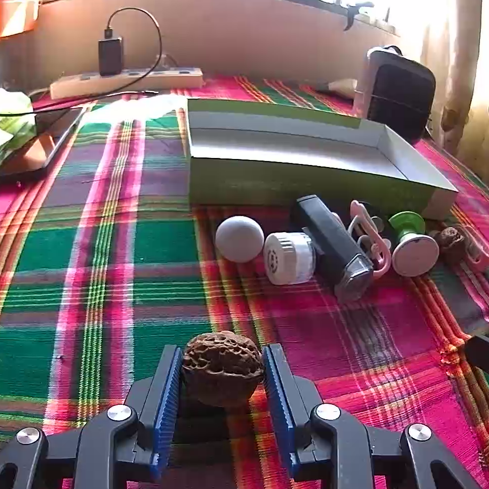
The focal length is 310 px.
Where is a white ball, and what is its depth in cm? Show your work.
Pixel: (238, 238)
Endpoints: (215, 233), (263, 245)
Size in the image = √((263 - 215)² + (245 - 233)²) = 49 px
Actual size ≈ 2.7 cm
Distance = focal length × actual size / size in the image = 310 × 2.7 / 49 = 17.1 cm
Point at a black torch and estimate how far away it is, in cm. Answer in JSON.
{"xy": [332, 245], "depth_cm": 15.6}
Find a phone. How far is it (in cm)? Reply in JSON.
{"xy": [21, 159], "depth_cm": 23.9}
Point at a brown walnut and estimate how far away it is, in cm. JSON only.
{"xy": [222, 367], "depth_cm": 10.2}
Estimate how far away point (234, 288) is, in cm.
16.1
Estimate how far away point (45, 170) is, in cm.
22.0
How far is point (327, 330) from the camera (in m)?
0.148
